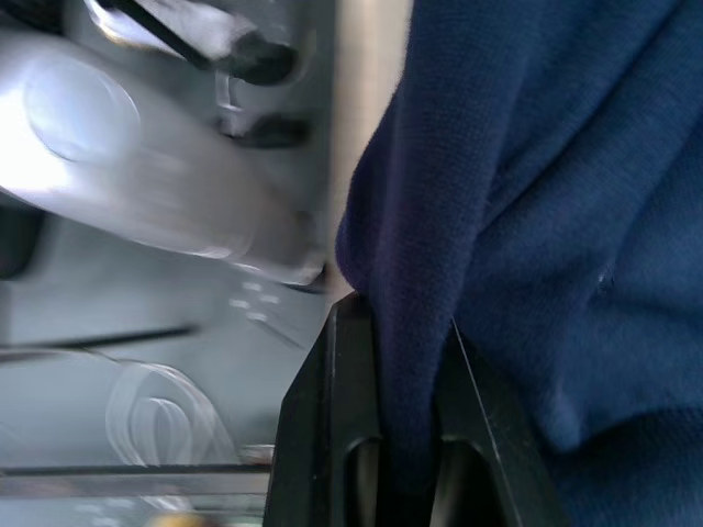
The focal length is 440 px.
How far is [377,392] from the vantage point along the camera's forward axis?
0.065 m

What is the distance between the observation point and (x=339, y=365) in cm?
6.7

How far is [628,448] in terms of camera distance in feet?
0.274

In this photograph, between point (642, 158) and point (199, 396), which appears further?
point (199, 396)

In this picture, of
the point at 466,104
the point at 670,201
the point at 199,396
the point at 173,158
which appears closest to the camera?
the point at 466,104

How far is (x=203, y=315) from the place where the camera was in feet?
2.932

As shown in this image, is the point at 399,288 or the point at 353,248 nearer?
the point at 399,288

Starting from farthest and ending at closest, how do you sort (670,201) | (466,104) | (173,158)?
(173,158), (670,201), (466,104)

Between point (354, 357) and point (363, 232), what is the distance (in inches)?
1.16

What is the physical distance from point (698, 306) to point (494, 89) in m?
0.067

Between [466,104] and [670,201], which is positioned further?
[670,201]

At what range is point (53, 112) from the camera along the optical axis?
23.7 cm

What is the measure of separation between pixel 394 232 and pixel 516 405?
0.031 meters

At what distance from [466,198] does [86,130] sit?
255 millimetres

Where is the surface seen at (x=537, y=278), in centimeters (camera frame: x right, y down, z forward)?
(3.7, 0.3, 8.3)

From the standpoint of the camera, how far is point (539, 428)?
0.277 ft

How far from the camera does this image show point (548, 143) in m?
0.078

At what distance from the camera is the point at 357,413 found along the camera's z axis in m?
0.061

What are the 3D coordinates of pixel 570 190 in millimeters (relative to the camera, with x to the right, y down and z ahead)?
(41, -13, 78)

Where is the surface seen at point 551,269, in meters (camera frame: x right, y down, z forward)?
(0.039, 0.001, 0.082)

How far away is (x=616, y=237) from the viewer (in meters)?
0.082

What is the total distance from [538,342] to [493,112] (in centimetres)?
4.5
